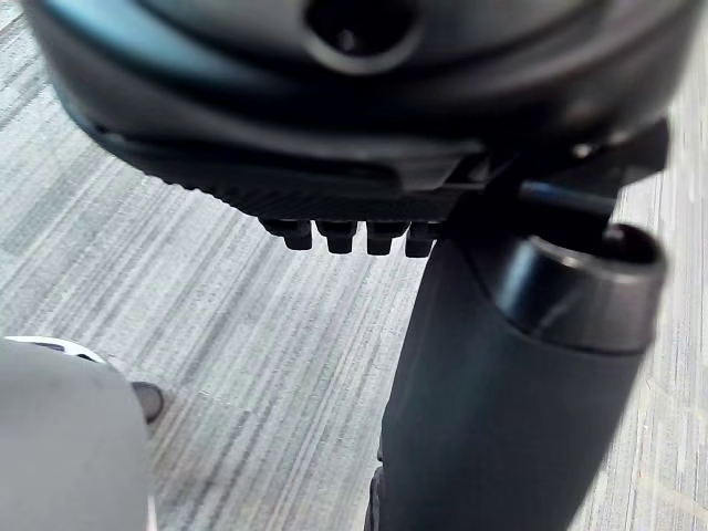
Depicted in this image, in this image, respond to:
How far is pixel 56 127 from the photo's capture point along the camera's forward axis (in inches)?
18.80

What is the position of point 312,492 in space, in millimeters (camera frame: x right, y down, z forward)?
(-88, 334, 516)

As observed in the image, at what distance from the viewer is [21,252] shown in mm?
436

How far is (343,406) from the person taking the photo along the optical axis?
22.10 inches

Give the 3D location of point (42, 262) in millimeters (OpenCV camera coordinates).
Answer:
(-445, -25, 443)

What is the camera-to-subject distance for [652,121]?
0.203 ft

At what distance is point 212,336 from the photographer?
0.505 metres

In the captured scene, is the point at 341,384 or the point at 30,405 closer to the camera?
the point at 30,405

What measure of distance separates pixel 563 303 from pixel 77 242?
60.8 cm

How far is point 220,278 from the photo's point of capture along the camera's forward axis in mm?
526

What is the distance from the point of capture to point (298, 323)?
0.560 meters

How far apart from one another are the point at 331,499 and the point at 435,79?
614mm

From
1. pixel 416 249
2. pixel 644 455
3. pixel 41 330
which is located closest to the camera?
pixel 416 249

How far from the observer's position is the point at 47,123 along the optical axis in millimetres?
474

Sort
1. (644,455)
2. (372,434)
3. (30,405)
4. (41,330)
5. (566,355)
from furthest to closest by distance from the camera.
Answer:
(644,455) → (372,434) → (41,330) → (30,405) → (566,355)

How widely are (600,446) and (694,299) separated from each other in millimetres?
1452

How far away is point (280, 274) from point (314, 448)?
0.291m

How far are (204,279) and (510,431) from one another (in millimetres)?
545

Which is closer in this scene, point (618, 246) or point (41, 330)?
point (618, 246)

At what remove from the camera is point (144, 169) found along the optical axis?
0.217 ft

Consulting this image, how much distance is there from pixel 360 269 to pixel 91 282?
0.409 meters

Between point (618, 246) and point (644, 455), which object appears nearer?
point (618, 246)

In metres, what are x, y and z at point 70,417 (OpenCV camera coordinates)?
(-0.162, 0.074, 0.176)
